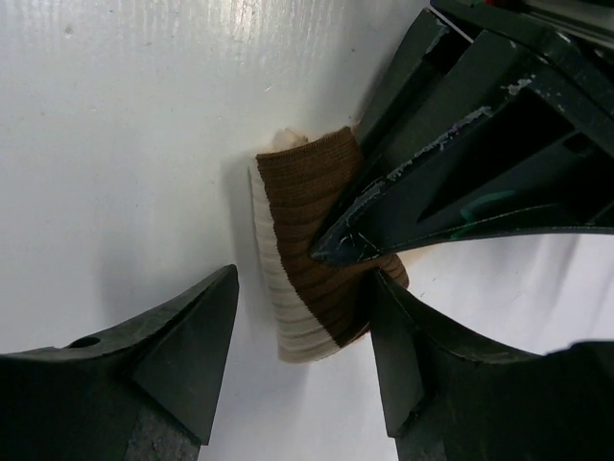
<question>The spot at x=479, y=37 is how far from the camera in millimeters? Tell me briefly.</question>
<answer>Maybe 87mm.</answer>
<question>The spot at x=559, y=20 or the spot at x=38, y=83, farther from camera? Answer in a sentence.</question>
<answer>The more distant is the spot at x=38, y=83.</answer>
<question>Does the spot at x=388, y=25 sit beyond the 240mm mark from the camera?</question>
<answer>nope</answer>
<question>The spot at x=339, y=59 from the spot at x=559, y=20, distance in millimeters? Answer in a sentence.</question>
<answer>That's roughly 79mm.</answer>
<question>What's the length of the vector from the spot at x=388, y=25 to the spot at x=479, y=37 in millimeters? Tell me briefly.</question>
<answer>Roughly 68mm.</answer>
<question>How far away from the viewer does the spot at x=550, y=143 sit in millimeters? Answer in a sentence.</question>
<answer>I'd estimate 89mm.</answer>
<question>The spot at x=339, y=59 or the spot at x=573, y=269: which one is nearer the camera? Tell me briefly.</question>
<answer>The spot at x=339, y=59.</answer>
